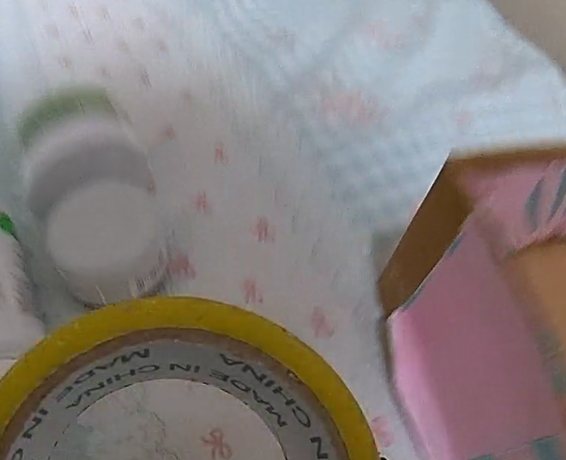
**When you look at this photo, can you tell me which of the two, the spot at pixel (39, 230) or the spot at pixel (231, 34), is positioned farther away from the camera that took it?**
The spot at pixel (231, 34) is deeper.

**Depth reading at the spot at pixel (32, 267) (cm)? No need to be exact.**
It's 22cm away.

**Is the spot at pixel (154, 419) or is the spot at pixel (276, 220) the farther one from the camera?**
The spot at pixel (276, 220) is the farther one.

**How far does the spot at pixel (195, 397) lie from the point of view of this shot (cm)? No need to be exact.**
It's roughly 20cm from the lens.

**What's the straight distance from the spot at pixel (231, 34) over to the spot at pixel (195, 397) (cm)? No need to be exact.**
About 28cm, straight-line.

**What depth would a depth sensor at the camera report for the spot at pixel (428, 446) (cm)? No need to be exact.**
Maybe 20cm.

